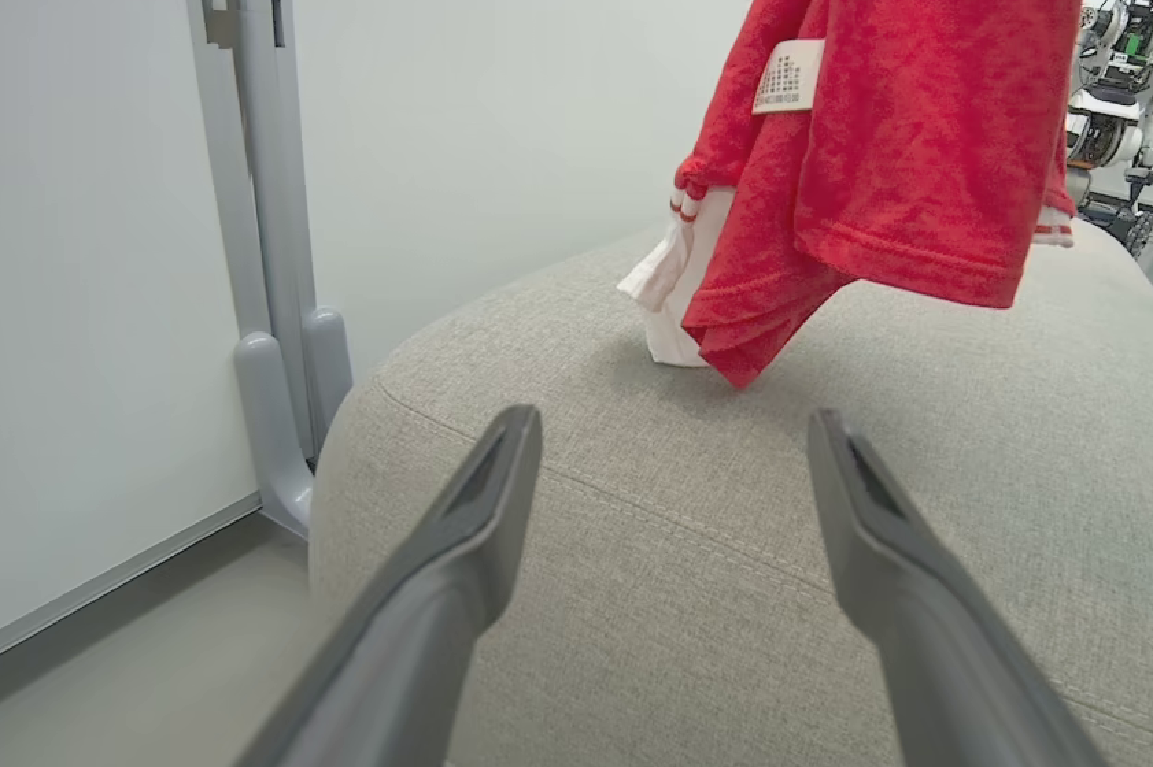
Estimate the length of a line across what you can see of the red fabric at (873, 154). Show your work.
Physical span: about 14.5 cm
Edge pixels: (691, 154), (1063, 154)
Apparent span = 1063 - 691 = 372 px
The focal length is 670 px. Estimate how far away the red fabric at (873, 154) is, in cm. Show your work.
Distance from the camera = focal length * physical span / apparent span = 670 * 14.5 / 372 = 26.1 cm
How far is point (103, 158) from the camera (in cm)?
43.3
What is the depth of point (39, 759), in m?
0.461
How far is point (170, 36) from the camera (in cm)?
44.6
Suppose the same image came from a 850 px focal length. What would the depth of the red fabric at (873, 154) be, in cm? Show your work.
Distance from the camera = focal length * physical span / apparent span = 850 * 14.5 / 372 = 33.1 cm
